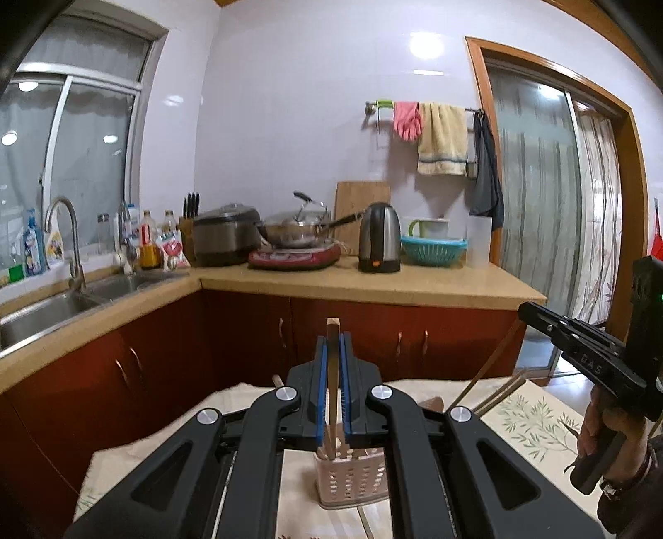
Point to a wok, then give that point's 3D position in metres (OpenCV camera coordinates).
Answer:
(295, 231), at (-0.136, -0.170, 0.902)

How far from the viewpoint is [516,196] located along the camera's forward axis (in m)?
1.169

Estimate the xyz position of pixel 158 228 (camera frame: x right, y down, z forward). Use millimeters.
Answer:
(-824, -240, 979)

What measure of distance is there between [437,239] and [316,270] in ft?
1.630

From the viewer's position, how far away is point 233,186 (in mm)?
1310

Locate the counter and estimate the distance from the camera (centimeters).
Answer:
(476,283), 70.6 centimeters

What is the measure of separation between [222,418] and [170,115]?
1.692m

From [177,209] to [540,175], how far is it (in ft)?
7.296

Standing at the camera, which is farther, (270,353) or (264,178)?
(264,178)

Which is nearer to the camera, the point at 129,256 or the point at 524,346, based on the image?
the point at 129,256

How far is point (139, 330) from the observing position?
55.1 centimetres

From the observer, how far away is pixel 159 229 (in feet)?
3.168

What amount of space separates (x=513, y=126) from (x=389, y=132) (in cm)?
86.3

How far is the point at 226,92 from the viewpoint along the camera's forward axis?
3.884ft

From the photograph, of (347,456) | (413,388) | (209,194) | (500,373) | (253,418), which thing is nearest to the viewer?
(253,418)

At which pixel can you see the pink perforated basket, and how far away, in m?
[352, 481], 0.236 m

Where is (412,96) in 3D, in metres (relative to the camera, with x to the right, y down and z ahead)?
(0.393, -0.903, 0.974)

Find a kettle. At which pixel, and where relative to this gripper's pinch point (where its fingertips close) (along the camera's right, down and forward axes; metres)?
[380,238], offset (0.148, -0.164, 0.656)

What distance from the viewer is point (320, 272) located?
2.818ft

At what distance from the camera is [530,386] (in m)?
0.460

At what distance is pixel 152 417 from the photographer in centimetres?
53.9

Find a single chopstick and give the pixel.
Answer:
[332,372]
